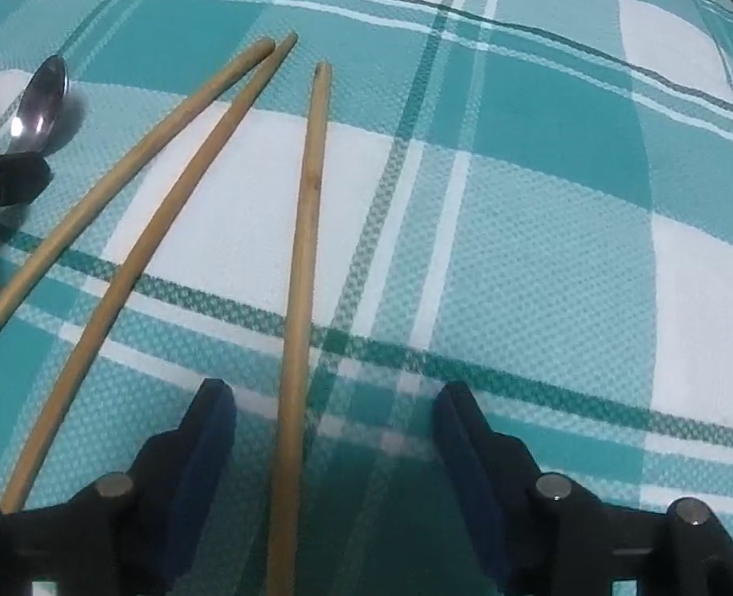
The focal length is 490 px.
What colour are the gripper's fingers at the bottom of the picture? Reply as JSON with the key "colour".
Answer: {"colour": "black"}
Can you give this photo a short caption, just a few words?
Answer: Wooden sticks on a checked cloth
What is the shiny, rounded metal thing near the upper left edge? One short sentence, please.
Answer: It looks like the bowl of a metal spoon.
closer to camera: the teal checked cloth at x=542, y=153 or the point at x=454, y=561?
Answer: the point at x=454, y=561
